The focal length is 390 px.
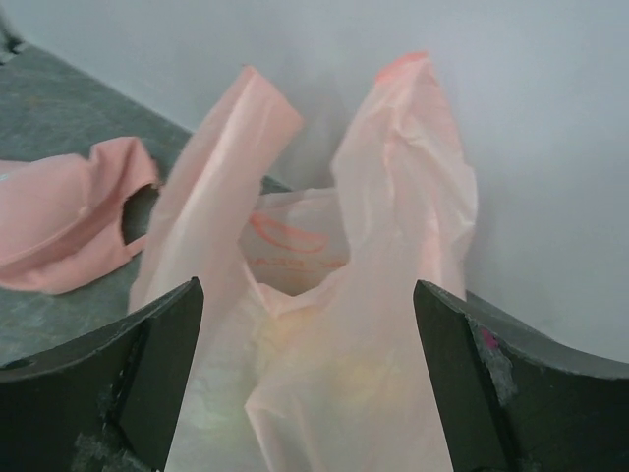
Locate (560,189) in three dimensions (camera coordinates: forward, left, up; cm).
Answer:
(29.9, -19.5, 3.8)

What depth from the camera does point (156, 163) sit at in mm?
527

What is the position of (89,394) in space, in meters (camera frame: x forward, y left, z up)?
(0.074, 0.044, -0.031)

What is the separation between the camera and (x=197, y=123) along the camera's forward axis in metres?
0.530

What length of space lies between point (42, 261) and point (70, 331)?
8.5cm

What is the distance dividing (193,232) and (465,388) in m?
0.207

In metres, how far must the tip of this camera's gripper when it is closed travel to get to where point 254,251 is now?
0.283

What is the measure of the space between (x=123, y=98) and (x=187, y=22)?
246 millimetres

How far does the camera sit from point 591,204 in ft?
0.967

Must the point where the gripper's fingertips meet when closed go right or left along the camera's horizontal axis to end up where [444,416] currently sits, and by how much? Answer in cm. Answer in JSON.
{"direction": "right", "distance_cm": 4.3}

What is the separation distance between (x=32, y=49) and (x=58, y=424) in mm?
729

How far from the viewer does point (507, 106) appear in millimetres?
269

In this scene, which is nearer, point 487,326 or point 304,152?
point 487,326

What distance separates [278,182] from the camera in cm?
53.2

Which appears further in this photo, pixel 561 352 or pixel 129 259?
pixel 129 259

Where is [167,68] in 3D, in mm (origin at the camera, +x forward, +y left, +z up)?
(464, 176, 205)

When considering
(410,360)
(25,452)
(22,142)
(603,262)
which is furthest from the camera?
(22,142)

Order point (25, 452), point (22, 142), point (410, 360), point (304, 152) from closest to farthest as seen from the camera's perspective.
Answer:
point (25, 452)
point (410, 360)
point (304, 152)
point (22, 142)

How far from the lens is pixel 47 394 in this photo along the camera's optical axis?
0.207 ft

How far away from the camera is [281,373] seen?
11.16 inches

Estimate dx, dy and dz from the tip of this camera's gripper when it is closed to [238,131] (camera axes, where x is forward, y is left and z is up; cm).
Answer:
(11.5, 4.9, 9.3)

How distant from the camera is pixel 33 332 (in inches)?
16.78

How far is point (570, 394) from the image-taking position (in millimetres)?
61

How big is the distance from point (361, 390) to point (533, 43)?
0.257 meters

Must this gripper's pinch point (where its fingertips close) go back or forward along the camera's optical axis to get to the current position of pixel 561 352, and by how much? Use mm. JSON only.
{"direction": "back", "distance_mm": 69}

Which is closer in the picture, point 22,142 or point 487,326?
point 487,326

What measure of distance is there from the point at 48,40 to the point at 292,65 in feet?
1.494
